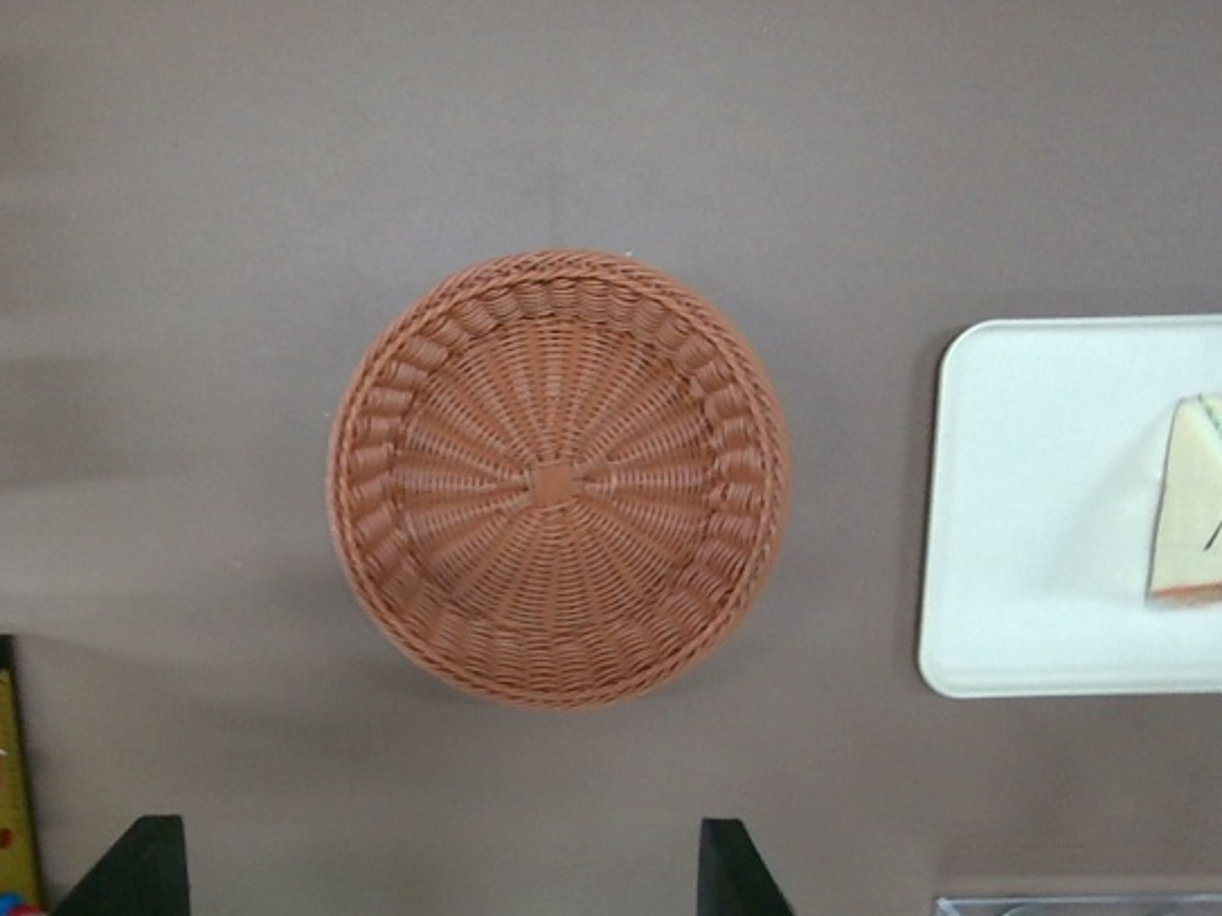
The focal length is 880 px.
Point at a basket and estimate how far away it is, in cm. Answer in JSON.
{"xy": [561, 451], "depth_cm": 59.2}
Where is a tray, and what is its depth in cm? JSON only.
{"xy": [1056, 406], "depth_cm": 59.4}
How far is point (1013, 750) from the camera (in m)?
0.649
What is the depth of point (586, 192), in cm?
56.9
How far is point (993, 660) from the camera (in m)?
0.631
